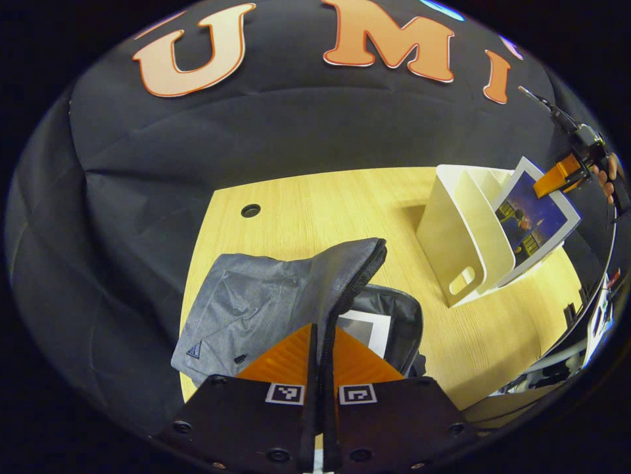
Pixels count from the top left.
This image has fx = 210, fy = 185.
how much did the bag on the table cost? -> i can't tell what the bag cost from a photo.
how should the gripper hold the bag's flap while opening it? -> pinch the flap firmly near its edge and lift it slowly so the bag doesn't slide or drag along.
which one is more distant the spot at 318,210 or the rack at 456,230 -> the spot at 318,210
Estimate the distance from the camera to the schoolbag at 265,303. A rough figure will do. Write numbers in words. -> fourteen inches
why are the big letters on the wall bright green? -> they aren't green, the big letters are a peachy orange colour with darker edges.
